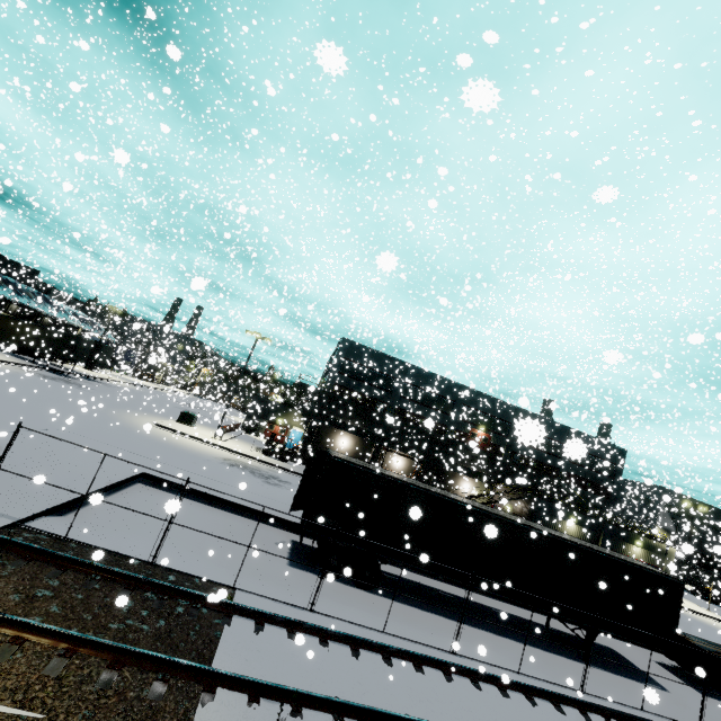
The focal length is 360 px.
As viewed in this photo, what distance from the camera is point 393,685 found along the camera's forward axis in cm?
744

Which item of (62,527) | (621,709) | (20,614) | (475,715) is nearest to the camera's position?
(20,614)

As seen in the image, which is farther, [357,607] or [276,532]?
[276,532]

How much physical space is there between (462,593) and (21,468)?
694 inches

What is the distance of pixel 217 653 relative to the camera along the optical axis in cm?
652

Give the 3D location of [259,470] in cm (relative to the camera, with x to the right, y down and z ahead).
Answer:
(-739, 805, 2641)

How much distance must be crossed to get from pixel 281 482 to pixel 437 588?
41.8 ft

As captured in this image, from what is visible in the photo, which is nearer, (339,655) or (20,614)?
(20,614)

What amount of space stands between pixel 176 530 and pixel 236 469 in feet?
39.4

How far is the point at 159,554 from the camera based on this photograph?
31.2 feet

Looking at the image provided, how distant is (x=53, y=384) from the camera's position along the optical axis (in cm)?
3066

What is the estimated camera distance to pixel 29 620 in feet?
18.2

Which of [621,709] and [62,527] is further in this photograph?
[621,709]

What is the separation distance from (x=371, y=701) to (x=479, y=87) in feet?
30.0

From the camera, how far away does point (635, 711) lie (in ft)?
33.9

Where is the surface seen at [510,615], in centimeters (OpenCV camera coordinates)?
(658, 1116, 1577)

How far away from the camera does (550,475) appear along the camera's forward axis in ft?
140

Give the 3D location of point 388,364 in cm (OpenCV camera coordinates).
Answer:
(340, 49, 4447)

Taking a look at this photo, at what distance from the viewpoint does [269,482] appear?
23.5 meters

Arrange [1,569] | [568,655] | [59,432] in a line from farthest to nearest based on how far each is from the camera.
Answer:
[59,432] > [568,655] > [1,569]

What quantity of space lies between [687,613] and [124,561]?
1849 inches

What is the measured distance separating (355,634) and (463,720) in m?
2.75

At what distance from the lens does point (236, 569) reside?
10.9 meters
